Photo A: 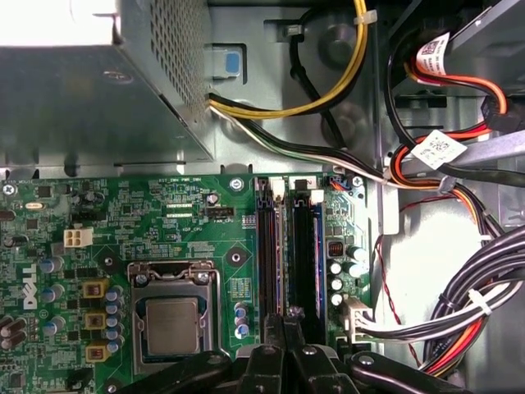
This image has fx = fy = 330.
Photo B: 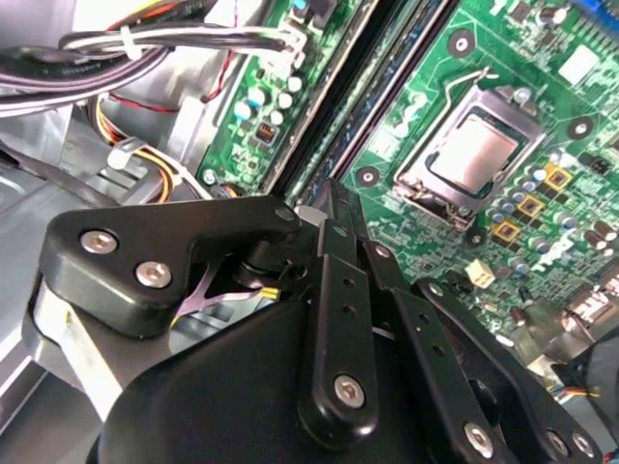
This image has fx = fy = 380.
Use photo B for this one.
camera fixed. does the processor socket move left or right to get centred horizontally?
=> Left.
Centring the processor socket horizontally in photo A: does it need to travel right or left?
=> Right.
